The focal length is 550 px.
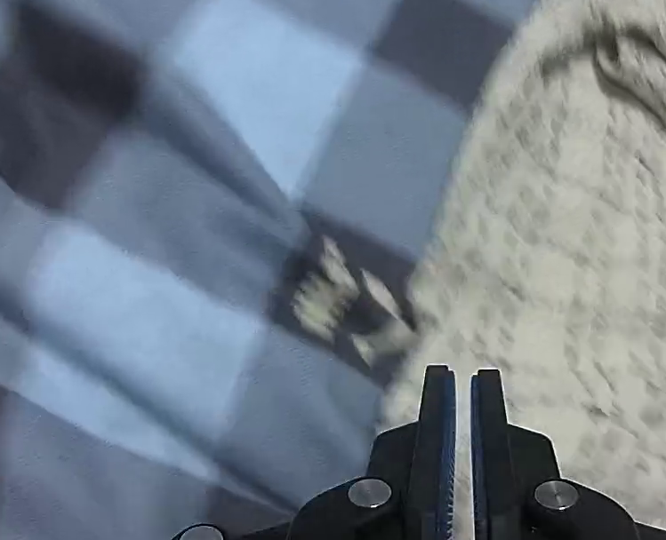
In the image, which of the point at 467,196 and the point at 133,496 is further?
the point at 467,196

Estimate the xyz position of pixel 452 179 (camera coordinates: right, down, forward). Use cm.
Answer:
(5.1, -3.9, 23.3)

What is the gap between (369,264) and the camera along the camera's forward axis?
22.7 cm

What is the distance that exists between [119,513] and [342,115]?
0.187m

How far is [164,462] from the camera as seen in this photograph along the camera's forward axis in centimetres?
18.7

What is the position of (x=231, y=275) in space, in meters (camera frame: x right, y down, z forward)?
(-0.037, 0.002, 0.196)

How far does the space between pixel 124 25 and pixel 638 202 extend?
0.272 metres

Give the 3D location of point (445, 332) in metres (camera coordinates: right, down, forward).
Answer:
(0.045, 0.025, 0.215)

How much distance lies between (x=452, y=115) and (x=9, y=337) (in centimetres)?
21.8

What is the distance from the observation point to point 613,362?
23.9 centimetres

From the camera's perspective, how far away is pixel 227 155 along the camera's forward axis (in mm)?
199

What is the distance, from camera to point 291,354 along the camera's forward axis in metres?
0.195

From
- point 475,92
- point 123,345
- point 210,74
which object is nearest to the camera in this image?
point 123,345

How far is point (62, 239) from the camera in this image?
0.179m

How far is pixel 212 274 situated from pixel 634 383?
8.02 inches

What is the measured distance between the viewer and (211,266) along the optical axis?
0.194 m

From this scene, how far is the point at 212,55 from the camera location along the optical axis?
224 millimetres

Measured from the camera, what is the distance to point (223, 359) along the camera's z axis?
0.183 m

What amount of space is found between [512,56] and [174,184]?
6.68 inches

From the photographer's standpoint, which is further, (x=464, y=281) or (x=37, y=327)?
(x=464, y=281)

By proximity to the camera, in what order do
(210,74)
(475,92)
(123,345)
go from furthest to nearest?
(475,92), (210,74), (123,345)

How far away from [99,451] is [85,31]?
0.154 m

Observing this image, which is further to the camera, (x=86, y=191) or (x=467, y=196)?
(x=467, y=196)
